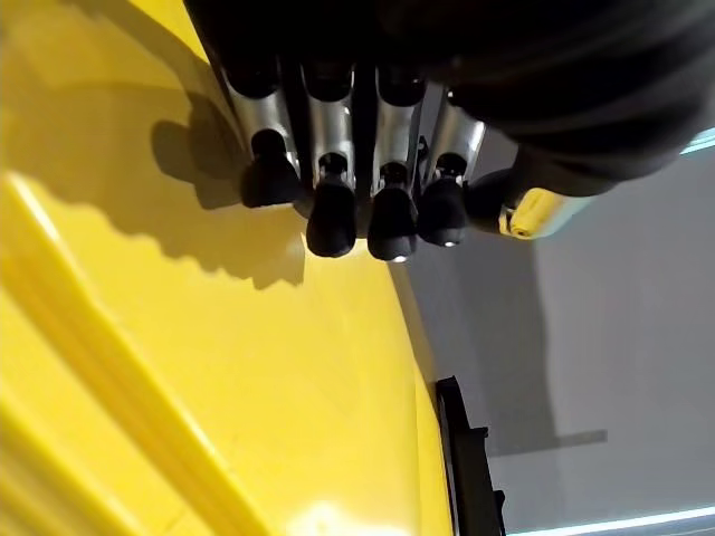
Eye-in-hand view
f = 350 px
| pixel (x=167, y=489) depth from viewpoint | 7.1 centimetres |
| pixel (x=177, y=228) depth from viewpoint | 8.8 centimetres |
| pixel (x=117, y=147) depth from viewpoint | 7.7 centimetres |
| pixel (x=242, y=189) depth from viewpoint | 10.3 centimetres |
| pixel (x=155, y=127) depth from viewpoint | 9.0 centimetres |
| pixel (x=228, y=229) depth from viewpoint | 10.8 centimetres |
